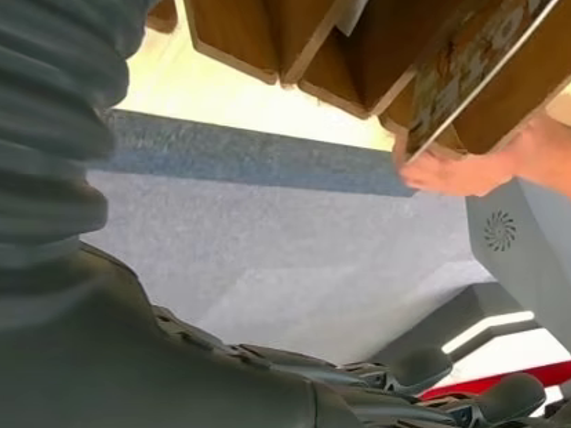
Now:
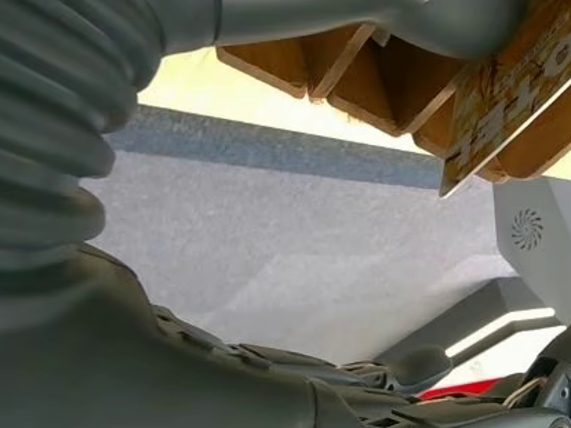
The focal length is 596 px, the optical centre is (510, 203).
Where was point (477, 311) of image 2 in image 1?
[455, 318]
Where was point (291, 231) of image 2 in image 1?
[263, 244]
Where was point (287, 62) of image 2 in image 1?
[258, 51]
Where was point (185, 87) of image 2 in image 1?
[157, 87]
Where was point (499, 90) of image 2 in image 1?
[455, 66]
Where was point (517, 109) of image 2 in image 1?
[470, 79]
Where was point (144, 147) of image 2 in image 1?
[108, 164]
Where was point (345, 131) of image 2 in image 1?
[315, 129]
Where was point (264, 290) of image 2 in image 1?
[237, 306]
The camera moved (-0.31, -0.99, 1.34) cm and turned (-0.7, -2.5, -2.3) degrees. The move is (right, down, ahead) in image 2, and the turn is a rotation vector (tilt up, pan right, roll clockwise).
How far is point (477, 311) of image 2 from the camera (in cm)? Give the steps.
Match in image 1: (455, 318)
Lens distortion: small
With the camera's turn undone = (455, 318) rotated by (0.7, 2.5, 2.3) degrees = (477, 308)
Parallax in y = 308 - 311 = -3 px, too small to triangulate
Depth ≈ 292.1 cm
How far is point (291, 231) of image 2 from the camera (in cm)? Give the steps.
Match in image 1: (263, 244)
Lens distortion: small
With the camera's turn undone = (263, 244) rotated by (0.7, 2.5, 2.3) degrees = (292, 227)
Parallax in y = 227 - 231 = -4 px, too small to triangulate
Depth ≈ 192.4 cm
